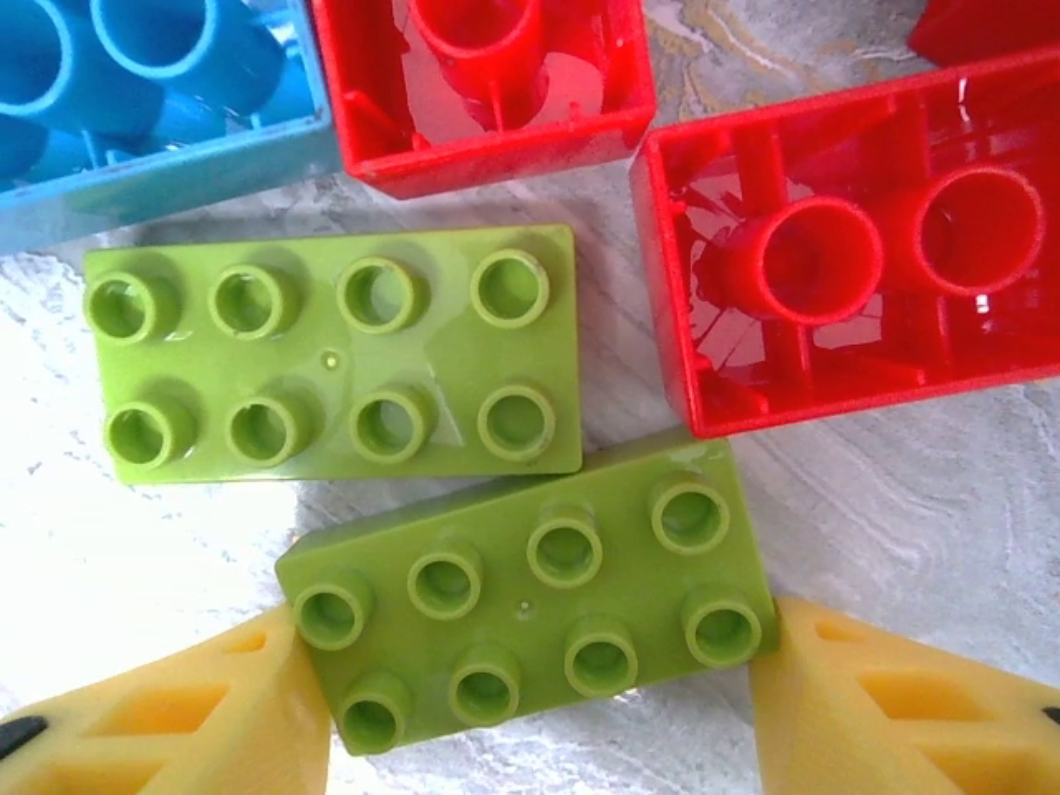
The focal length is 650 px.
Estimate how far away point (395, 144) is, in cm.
7.7
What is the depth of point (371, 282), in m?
0.08
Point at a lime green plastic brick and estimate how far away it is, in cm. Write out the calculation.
Location: (418, 351)
Edge pixels: (100, 366), (577, 348)
Span in pixels = sqrt((577 - 100)**2 + (366 - 348)**2) = 477 px
Real span ~ 6.3 cm
Depth = focal length * real span / span in pixels = 650 * 6.3 / 477 = 8.6 cm
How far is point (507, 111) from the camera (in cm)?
8.0
